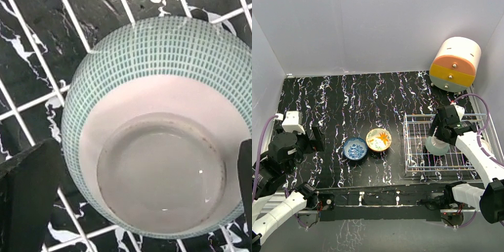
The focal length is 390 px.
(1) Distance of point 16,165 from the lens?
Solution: 11.3 centimeters
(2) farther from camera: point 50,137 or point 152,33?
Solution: point 50,137
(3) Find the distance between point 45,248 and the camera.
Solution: 25.3 centimeters
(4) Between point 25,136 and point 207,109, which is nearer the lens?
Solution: point 207,109
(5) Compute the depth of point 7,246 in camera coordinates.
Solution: 10.3 centimeters
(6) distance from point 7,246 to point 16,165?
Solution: 2.2 centimeters
